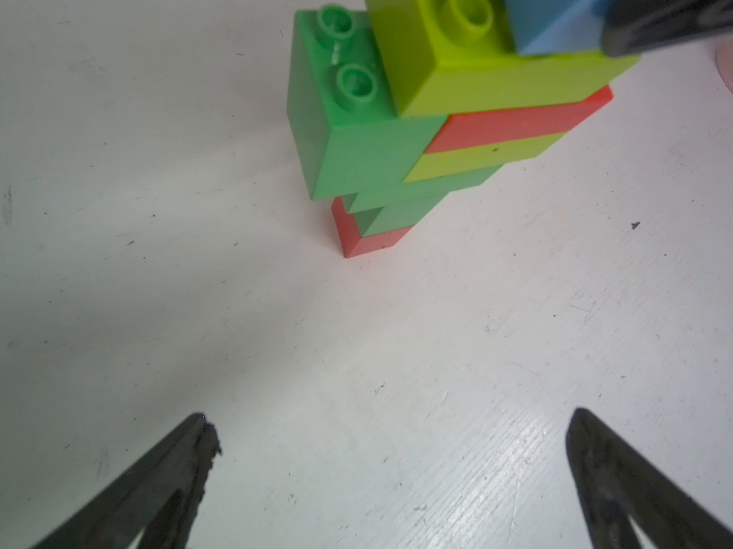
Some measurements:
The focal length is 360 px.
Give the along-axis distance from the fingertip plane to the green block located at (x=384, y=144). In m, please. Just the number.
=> 0.028
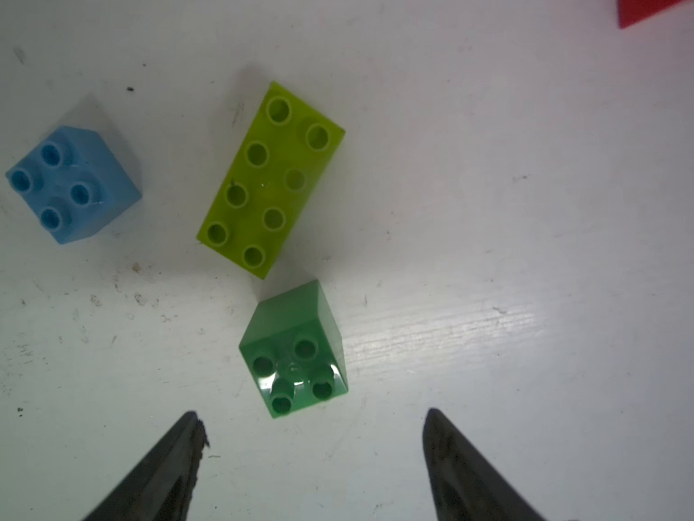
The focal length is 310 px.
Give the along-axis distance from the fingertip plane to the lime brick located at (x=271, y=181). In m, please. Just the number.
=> 0.053
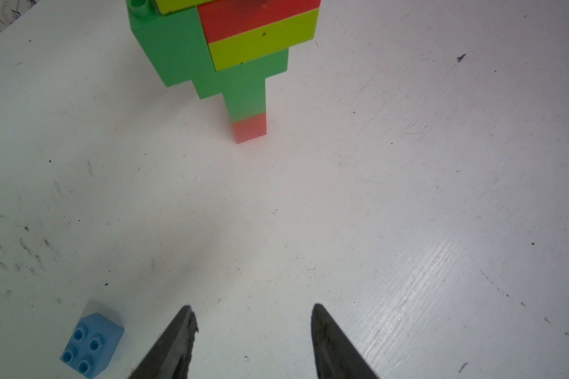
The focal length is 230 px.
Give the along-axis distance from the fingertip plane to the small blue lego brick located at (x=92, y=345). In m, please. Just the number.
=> 0.047
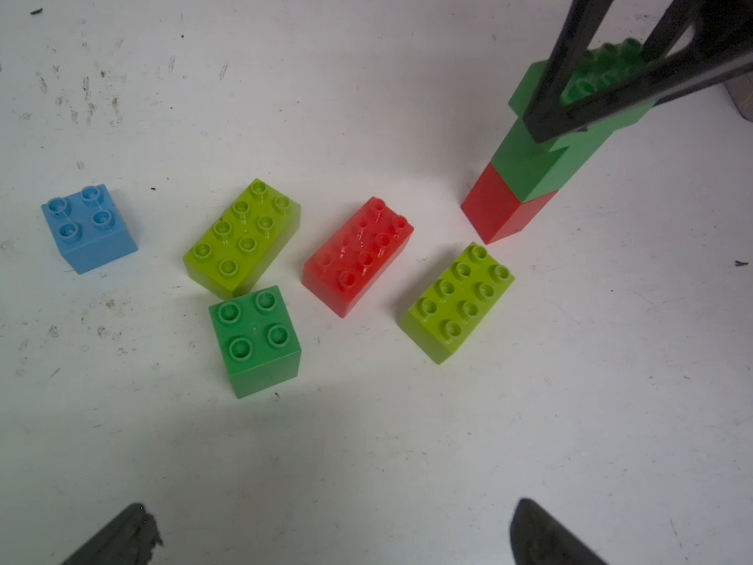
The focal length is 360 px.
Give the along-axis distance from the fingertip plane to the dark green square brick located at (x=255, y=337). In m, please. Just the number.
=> 0.070
